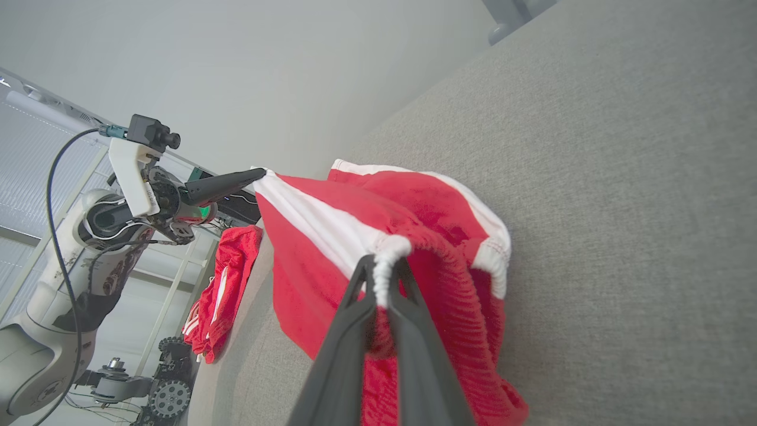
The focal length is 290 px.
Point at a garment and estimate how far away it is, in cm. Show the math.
Location: (211, 317)
Edges: (197, 354), (246, 226)
Size in the image = sqrt((246 - 197)**2 + (354 - 226)**2) = 137 px
Physical size ~ 21.6 cm
Depth = focal length * physical size / size in the image = 290 * 21.6 / 137 = 45.7 cm
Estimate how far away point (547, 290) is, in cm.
14.0
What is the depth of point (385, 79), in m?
0.613
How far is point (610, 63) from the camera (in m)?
0.180
